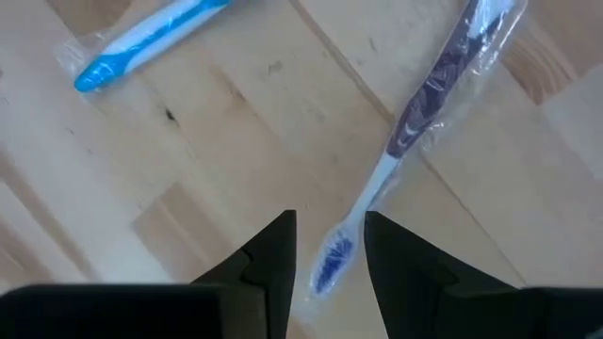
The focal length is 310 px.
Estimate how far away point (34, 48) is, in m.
0.15
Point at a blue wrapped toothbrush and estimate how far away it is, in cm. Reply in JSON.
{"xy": [142, 42], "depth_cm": 13.5}
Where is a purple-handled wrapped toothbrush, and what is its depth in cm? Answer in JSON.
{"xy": [433, 86], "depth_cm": 11.9}
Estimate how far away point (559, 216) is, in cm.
11.9
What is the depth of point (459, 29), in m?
0.12
